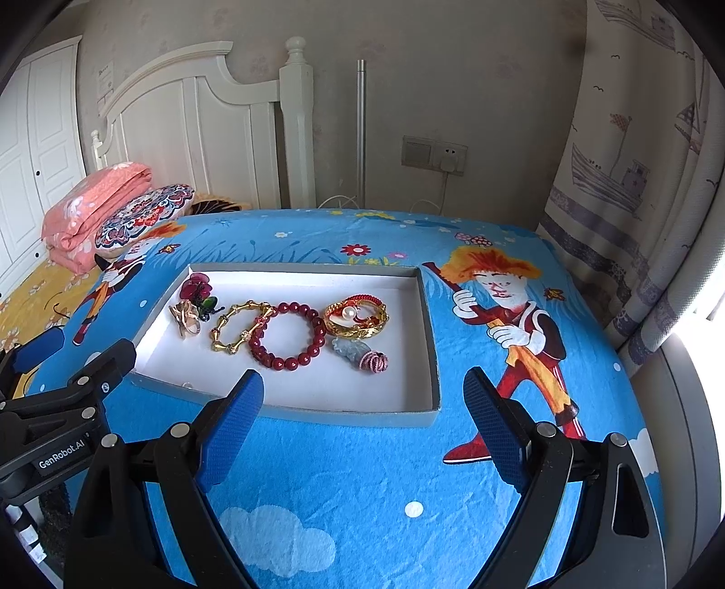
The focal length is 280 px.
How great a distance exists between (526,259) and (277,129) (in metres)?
0.755

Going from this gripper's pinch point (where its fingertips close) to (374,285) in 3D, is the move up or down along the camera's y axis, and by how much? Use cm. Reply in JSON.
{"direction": "up", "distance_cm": 5.3}

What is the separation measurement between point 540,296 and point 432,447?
25.7 cm

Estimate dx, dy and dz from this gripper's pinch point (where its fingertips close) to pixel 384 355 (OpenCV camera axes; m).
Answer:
(0.015, 0.011, 0.105)

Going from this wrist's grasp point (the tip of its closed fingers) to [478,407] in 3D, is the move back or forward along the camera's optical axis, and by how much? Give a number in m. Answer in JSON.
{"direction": "back", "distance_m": 0.035}

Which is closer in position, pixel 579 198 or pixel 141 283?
pixel 141 283

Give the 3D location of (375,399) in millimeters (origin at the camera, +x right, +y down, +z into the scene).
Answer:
(9, 81, 218)

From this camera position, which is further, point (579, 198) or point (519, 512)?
point (579, 198)

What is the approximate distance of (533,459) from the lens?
0.060 meters

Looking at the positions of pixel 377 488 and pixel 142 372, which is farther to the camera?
pixel 142 372

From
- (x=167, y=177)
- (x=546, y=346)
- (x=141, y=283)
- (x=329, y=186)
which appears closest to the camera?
(x=546, y=346)

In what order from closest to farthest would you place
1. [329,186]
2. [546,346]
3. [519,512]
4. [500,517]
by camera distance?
1. [519,512]
2. [500,517]
3. [546,346]
4. [329,186]

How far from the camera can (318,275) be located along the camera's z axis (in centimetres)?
31.1

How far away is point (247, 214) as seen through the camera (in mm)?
475

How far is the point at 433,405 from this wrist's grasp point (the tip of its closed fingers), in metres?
0.093

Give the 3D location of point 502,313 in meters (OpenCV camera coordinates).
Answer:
(0.159, 0.016, 0.297)

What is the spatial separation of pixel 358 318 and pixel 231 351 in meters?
0.130

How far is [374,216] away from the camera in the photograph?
473 millimetres

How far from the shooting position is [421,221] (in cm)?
46.9

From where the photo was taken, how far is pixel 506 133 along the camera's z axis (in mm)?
569

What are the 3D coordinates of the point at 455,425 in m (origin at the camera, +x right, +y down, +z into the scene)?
(0.073, 0.101, 0.200)

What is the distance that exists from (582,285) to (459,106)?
52.6 centimetres

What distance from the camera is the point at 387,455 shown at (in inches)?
7.22

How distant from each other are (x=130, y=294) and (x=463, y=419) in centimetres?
45.9

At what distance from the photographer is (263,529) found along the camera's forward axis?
0.133 m

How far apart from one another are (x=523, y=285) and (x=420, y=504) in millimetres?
307

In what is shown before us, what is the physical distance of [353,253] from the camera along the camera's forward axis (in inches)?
15.06
